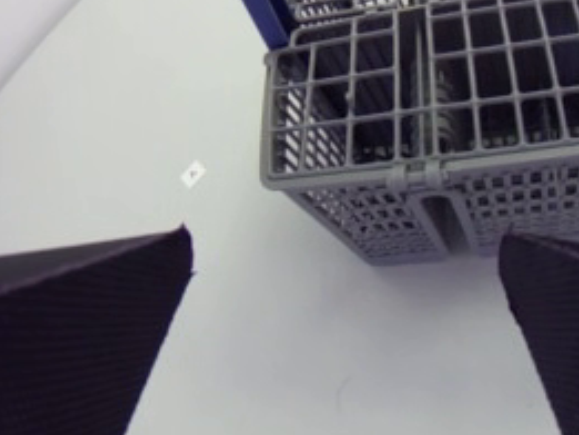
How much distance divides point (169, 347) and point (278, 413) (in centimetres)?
8.8

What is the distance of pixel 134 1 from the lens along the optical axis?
1.637ft

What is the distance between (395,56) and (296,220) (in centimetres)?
15.6

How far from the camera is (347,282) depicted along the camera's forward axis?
28.6 cm

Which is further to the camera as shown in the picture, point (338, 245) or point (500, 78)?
point (338, 245)

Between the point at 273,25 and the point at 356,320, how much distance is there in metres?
0.164

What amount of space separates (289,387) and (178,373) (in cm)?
7.8

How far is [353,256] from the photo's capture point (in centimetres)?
29.0

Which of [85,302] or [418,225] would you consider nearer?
[85,302]

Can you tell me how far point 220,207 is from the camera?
343mm

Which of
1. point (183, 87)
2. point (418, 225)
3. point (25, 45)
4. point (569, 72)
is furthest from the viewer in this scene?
point (25, 45)

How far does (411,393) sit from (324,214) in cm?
11.2

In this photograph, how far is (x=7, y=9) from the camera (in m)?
0.522

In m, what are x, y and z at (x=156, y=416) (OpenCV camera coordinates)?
(-0.088, 0.133, 0.306)

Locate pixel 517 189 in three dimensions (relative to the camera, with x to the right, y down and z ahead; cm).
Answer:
(8.5, -0.8, 17.4)

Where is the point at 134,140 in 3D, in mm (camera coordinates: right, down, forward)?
(-132, -60, 409)

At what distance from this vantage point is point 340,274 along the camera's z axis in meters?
0.289

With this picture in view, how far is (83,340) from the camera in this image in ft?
0.248

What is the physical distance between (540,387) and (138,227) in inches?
11.38

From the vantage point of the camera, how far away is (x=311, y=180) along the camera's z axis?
0.584 feet

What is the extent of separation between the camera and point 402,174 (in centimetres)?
16.0

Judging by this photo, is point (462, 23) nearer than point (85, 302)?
No

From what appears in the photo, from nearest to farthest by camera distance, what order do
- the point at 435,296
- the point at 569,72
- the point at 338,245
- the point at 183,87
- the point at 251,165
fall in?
1. the point at 569,72
2. the point at 435,296
3. the point at 338,245
4. the point at 251,165
5. the point at 183,87
